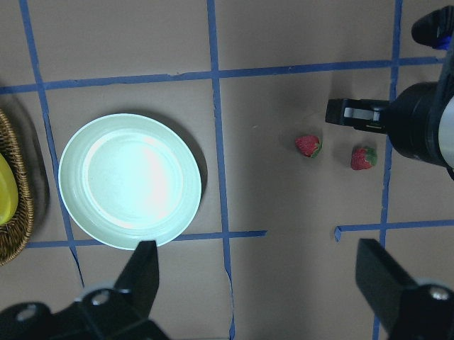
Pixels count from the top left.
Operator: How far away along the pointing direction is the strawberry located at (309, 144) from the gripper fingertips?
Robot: 11.5 in.
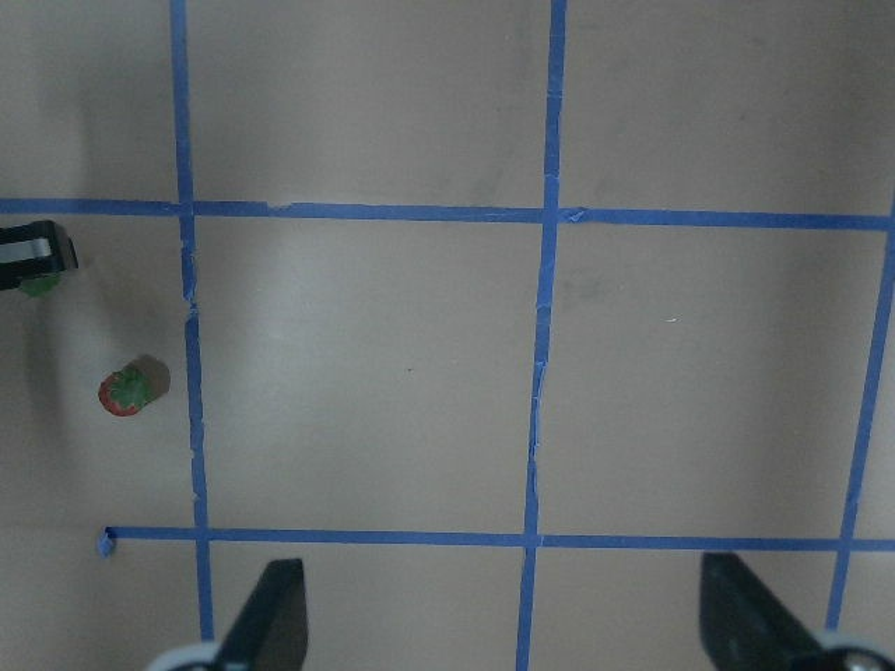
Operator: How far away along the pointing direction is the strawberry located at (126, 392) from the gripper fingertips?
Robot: 10.6 in.
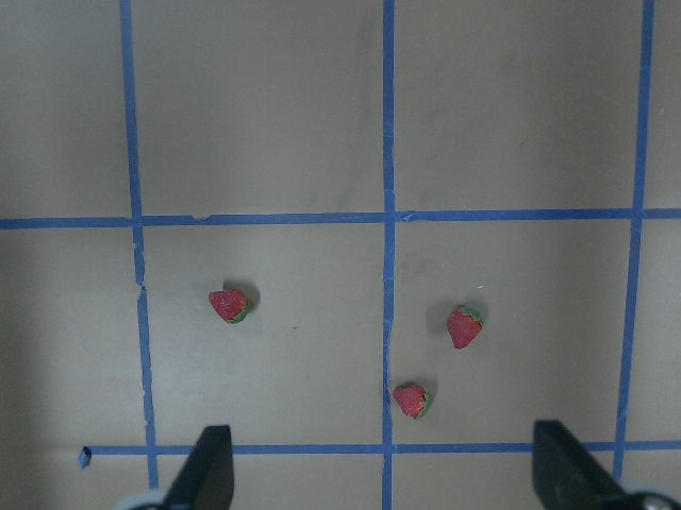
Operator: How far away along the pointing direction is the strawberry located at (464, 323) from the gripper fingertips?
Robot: 11.8 in.
